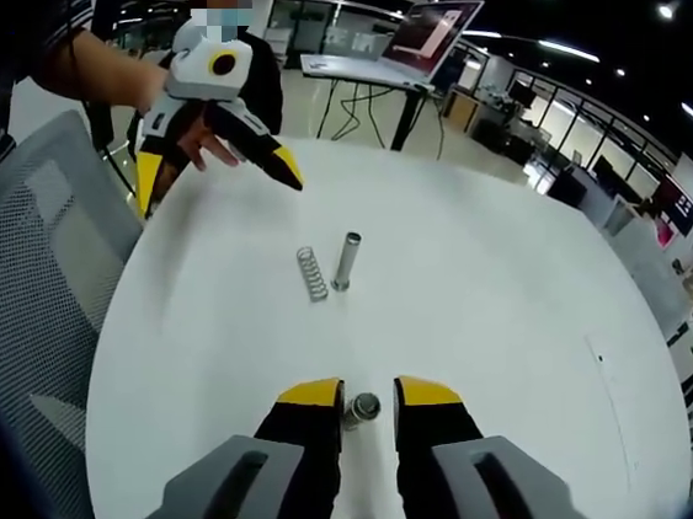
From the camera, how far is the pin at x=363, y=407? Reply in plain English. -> Looks like 4 inches.
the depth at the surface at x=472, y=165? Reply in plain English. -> 117 inches.
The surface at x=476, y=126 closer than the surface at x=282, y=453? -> No
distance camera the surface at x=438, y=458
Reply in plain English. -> The camera is 2 inches from the surface at x=438, y=458.
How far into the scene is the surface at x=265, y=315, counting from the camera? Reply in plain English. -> I'd estimate 8 inches.
